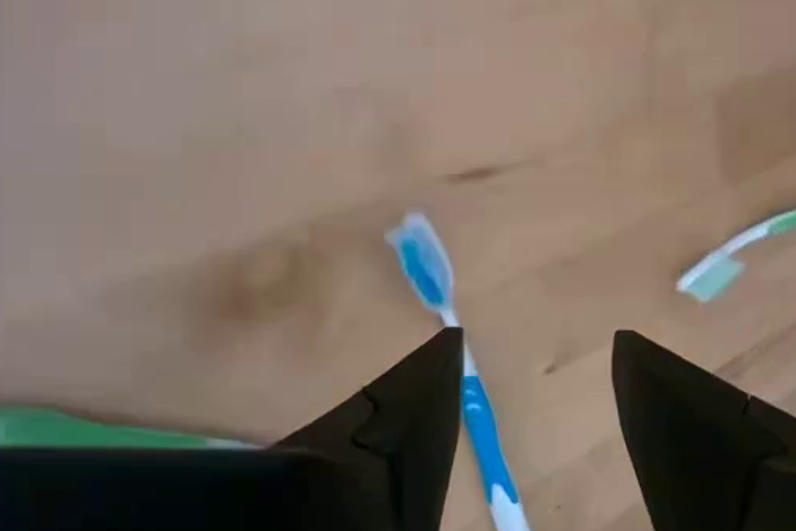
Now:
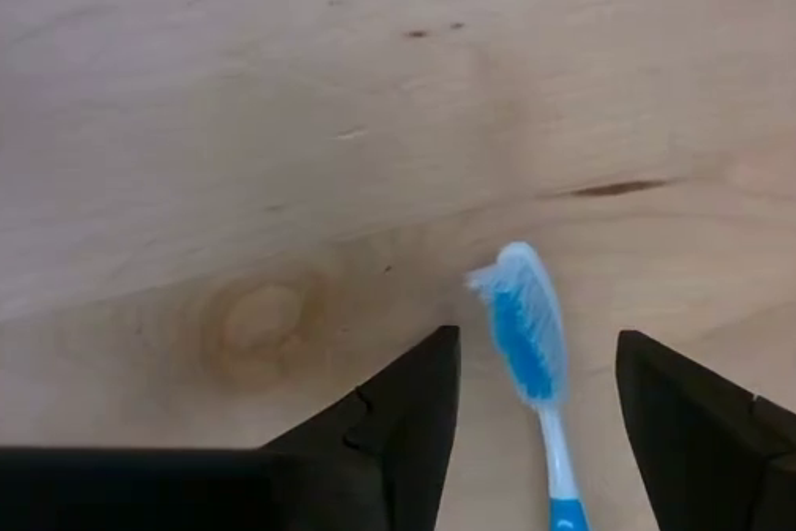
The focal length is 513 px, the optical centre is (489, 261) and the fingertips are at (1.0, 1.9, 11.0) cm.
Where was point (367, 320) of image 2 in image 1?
[326, 266]
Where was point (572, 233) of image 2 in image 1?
[449, 204]
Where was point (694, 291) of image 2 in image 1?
[536, 235]
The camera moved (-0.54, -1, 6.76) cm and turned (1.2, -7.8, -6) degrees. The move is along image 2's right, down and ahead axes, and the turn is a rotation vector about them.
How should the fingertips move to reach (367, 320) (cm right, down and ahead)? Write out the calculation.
Match in image 1: (326, 266)
Lens distortion: small
Corrected for the turn = (326, 266) rotated by (-1.2, 7.8, 6) degrees = (400, 263)
Disparity in y = 263 - 320 = -57 px
Pixels from centre = 263 - 261 = 2 px
Depth = (focal length * move down - pixels from centre * move ahead) / disparity = (513 * (-1) - 2 * 6.76) / (-57) = (-513 - 13.52) / (-57) = -526.52 / (-57) = 9.2 cm
Right of the camera = (x - centre x) * depth / focal length = (367 - 489) * 9.2 / 513 = -2.2 cm
Down from the camera = (y - centre y) * depth / focal length = (320 - 261) * 9.2 / 513 = 1.1 cm
Offset = (right, down, depth) - fingertips = (-2.2, 1.1, 9.2) - (1.0, 1.9, 11.0) = (-3.2, -0.8, -1.8) cm
Between the fingers? maybe
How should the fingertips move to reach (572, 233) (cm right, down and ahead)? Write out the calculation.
Match in image 1: (449, 204)
Lens distortion: small
Corrected for the turn = (449, 204) rotated by (-1.2, 7.8, 6) degrees = (524, 215)
Disparity in x = 524 - 572 = -48 px
Pixels from centre = 524 - 489 = 35 px
Depth = (focal length * move right - pixels from centre * move ahead) / disparity = (513 * (-0.54) - 35 * 6.76) / (-48) = (-277.02 - 236.6) / (-48) = -513.62 / (-48) = 10.7 cm
Right of the camera = (x - centre x) * depth / focal length = (572 - 489) * 10.7 / 513 = 1.7 cm
Down from the camera = (y - centre y) * depth / focal length = (233 - 261) * 10.7 / 513 = -0.6 cm
Offset = (right, down, depth) - fingertips = (1.7, -0.6, 10.7) - (1.0, 1.9, 11.0) = (0.7, -2.5, -0.3) cm
Between the fingers? no
